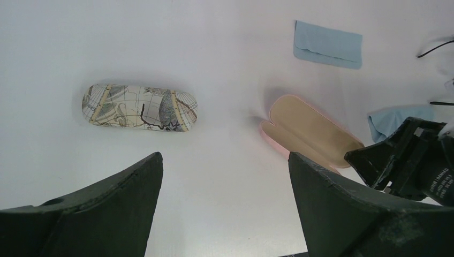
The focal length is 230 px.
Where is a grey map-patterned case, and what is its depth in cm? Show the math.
Location: (119, 105)
Endpoints: (82, 102), (196, 112)
Apparent size = √((196 − 82)² + (112 − 102)²) = 114 px
True size ≈ 15.4 cm
Depth = focal length × true size / apparent size = 230 × 15.4 / 114 = 31.1 cm
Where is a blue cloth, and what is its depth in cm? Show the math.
Location: (325, 45)
Endpoints: (294, 38), (361, 53)
Apparent size = √((361 − 294)² + (53 − 38)²) = 69 px
True size ≈ 13.5 cm
Depth = focal length × true size / apparent size = 230 × 13.5 / 69 = 45.0 cm
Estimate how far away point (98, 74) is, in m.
0.353
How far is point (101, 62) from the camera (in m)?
0.357
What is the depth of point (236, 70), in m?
0.391
